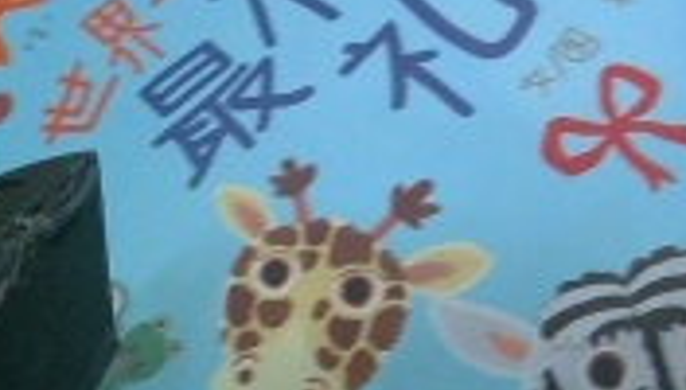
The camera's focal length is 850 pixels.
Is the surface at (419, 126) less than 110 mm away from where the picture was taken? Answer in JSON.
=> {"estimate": false}
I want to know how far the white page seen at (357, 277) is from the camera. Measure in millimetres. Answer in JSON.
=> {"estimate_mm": null}
